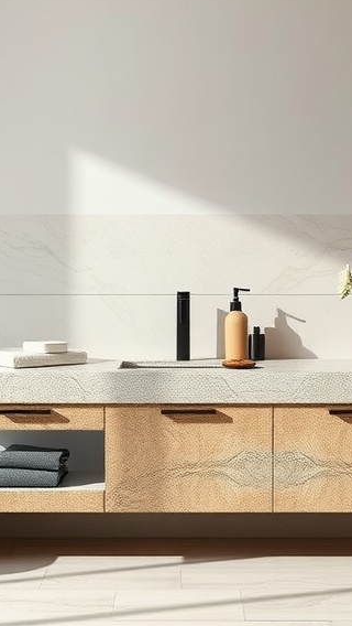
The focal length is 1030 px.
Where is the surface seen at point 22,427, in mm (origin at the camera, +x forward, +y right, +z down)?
(3392, -502, 372)

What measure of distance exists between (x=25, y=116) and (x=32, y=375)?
3.34 ft

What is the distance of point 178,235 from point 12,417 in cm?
93

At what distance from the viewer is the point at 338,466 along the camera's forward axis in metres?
3.40

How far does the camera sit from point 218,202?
381cm

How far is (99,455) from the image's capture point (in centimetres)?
380

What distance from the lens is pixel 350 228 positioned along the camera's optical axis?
3.81 meters

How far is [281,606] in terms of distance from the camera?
3097 mm

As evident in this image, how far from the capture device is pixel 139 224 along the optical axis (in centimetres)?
381

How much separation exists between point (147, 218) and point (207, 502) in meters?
1.07

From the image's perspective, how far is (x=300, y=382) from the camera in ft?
11.1

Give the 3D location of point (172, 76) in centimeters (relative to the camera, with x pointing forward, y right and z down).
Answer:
(379, -1, -87)

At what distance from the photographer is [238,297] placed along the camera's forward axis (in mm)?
3740

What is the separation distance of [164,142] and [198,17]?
476mm

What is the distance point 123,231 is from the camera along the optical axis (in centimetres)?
381

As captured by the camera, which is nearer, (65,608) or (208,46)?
(65,608)

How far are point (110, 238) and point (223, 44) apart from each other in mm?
825

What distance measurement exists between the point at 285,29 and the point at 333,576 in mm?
1943

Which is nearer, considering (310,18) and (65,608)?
(65,608)

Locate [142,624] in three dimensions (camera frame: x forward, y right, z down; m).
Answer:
(2.94, -0.09, 0.88)

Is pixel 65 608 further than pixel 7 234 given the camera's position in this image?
No
